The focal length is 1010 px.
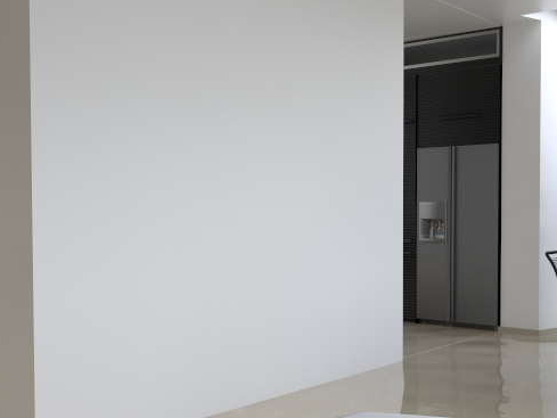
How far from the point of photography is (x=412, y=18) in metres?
9.22

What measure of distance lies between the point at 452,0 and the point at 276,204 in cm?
308

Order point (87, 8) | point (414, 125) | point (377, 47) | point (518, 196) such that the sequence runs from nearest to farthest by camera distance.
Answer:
1. point (87, 8)
2. point (377, 47)
3. point (518, 196)
4. point (414, 125)

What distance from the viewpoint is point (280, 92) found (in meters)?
6.36

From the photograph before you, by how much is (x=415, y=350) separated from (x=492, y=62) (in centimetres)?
302

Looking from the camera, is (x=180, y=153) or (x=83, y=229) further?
(x=180, y=153)

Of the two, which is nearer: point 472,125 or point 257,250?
point 257,250

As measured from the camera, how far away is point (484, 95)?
384 inches

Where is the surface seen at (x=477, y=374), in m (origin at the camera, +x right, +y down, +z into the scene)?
(1.42, 1.18, 7.16)

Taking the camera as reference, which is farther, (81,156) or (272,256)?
(272,256)

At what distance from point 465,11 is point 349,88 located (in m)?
2.32

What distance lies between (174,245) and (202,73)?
3.24 ft

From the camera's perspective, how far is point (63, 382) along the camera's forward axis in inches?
188

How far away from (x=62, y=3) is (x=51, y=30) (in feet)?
0.49

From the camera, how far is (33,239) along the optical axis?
182 inches

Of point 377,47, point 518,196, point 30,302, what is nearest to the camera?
point 30,302

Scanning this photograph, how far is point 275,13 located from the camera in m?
6.31

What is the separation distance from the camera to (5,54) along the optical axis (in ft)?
15.4

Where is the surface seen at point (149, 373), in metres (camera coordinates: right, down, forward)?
(-0.68, 0.86, 5.29)

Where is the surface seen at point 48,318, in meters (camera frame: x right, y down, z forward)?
(-1.07, 0.51, 4.69)

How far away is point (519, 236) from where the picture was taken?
9.46 meters

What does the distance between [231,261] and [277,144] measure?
2.83ft

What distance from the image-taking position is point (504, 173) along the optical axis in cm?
959
